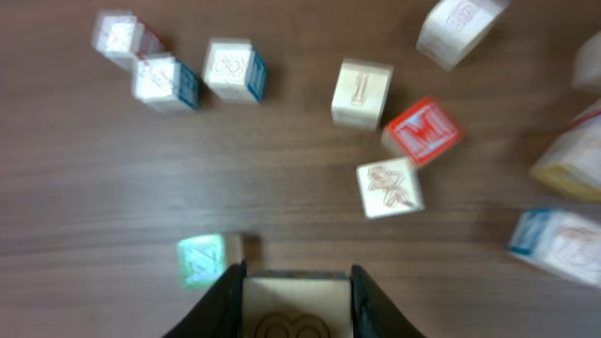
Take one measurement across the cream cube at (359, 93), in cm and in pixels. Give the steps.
Actual span ~ 3.2 cm
Opposite edges: (335, 88), (385, 100)
Span in pixels = sqrt((385 - 335)**2 + (100 - 88)**2) = 51 px
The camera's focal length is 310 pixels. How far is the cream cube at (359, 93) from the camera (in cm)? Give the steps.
Distance = focal length * actual span / span in pixels = 310 * 3.2 / 51 = 19.5 cm
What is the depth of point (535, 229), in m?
0.17
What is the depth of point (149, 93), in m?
0.22
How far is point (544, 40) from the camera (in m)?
0.20
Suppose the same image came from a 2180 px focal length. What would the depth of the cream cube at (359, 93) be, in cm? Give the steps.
Distance = focal length * actual span / span in pixels = 2180 * 3.2 / 51 = 136.8 cm
